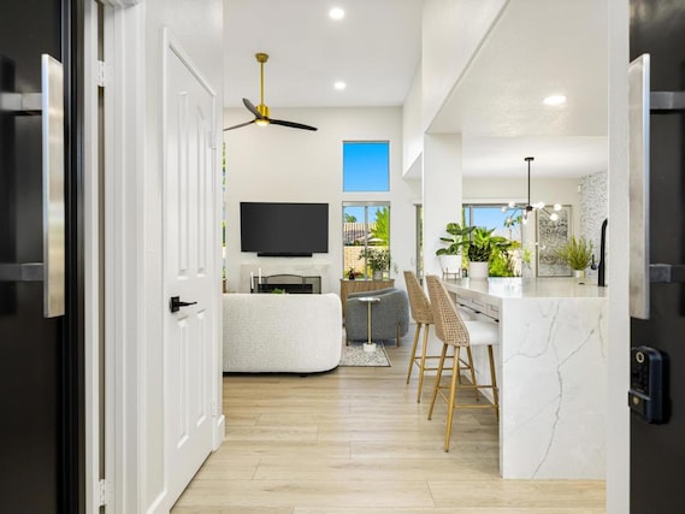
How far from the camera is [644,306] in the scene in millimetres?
556

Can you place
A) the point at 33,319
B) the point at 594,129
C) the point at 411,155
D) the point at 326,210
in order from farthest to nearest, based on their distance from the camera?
the point at 326,210, the point at 411,155, the point at 594,129, the point at 33,319

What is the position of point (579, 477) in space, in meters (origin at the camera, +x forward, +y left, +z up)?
(2.33, -1.19, -1.11)

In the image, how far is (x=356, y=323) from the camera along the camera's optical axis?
223 inches

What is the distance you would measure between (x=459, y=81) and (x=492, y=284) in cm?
145

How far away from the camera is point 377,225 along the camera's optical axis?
8.13 m

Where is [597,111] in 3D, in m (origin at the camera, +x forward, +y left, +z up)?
(4.03, -2.22, 1.26)

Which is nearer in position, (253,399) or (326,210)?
(253,399)

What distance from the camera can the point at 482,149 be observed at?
286 inches

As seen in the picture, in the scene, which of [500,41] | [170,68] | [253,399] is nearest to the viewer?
[170,68]

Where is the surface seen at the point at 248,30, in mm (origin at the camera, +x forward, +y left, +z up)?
(5346, 1075, 2590)

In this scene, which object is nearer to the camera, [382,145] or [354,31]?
[354,31]

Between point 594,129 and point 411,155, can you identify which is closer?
point 594,129

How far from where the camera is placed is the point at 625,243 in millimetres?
1038

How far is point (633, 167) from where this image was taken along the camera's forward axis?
22.6 inches

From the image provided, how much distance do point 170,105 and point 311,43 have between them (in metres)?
4.17

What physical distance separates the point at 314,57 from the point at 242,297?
353 cm

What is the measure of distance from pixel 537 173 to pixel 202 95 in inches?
327

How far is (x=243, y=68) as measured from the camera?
251 inches

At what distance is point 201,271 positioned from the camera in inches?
97.7

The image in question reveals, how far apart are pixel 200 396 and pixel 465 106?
287 cm

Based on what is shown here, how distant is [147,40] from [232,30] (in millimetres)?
4016

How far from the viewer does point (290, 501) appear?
82.4 inches
